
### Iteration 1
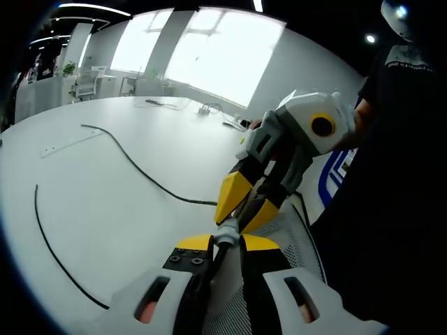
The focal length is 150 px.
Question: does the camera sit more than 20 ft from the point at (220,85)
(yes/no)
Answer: No.

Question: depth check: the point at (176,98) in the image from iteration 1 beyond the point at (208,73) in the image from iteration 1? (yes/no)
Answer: No.


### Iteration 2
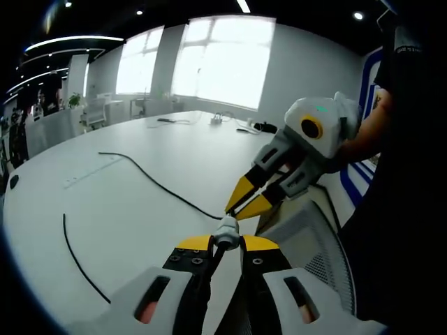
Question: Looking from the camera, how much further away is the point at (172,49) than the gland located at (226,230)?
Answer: 7.1 ft.

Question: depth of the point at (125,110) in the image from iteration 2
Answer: 9.3 ft.

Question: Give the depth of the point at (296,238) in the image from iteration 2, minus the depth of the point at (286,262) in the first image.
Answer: 0.5 ft.

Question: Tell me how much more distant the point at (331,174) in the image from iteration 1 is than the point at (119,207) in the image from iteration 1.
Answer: 4.6 ft.

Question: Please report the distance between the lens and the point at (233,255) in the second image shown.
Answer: 0.9 ft.

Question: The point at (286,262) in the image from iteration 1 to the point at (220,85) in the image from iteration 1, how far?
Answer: 9.1 ft.

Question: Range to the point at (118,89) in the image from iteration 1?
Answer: 8.0 ft.

